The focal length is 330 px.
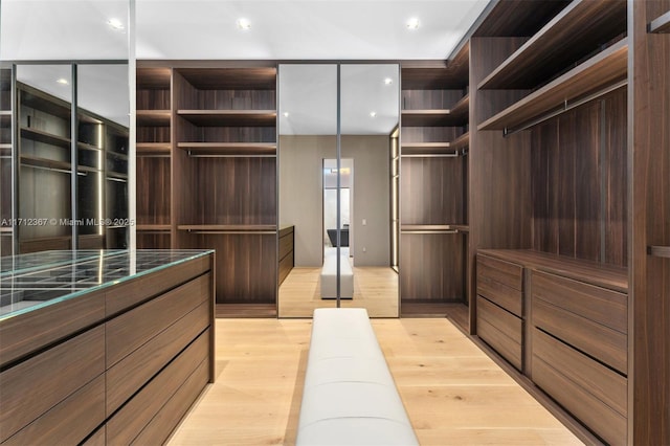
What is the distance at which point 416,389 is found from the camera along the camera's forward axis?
2199 mm

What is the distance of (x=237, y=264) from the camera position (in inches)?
168

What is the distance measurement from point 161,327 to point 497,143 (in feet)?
10.0

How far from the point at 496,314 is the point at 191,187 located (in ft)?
11.6

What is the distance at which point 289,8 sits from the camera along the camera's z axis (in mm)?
2805

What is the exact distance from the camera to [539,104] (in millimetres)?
2359

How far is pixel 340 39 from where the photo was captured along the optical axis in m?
3.27

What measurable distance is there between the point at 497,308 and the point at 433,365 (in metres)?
0.72

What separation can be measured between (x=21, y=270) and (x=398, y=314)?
323 cm

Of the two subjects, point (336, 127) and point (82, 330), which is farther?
point (336, 127)

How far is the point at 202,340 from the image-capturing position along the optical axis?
2.19m

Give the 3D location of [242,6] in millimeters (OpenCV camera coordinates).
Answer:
(-781, -1821, 2799)

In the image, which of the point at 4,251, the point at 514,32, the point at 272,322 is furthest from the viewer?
the point at 272,322

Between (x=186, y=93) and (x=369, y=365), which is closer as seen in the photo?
(x=369, y=365)

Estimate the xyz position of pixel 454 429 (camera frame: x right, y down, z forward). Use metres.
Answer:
(0.65, 1.13, 1.81)

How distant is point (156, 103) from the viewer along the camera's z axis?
13.4ft

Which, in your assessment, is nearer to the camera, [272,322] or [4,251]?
[4,251]

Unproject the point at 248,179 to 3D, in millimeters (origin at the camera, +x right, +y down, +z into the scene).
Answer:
(-1096, -551, 4215)

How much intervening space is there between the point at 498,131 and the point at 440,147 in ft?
2.61

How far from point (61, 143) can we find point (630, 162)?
112 inches

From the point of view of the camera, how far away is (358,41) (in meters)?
3.31

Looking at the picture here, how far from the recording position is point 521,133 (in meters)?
3.06

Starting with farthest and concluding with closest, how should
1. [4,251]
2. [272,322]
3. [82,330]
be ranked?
1. [272,322]
2. [4,251]
3. [82,330]
